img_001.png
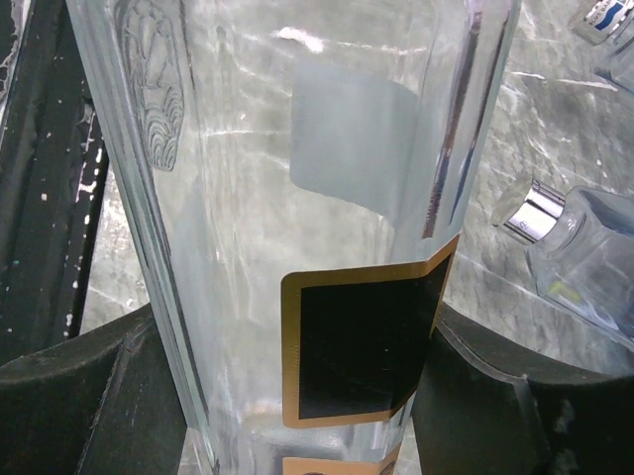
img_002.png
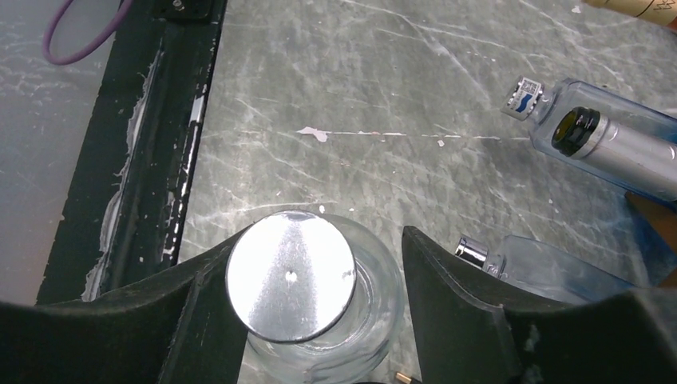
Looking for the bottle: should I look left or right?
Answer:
Right
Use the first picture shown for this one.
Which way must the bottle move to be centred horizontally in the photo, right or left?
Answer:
Left
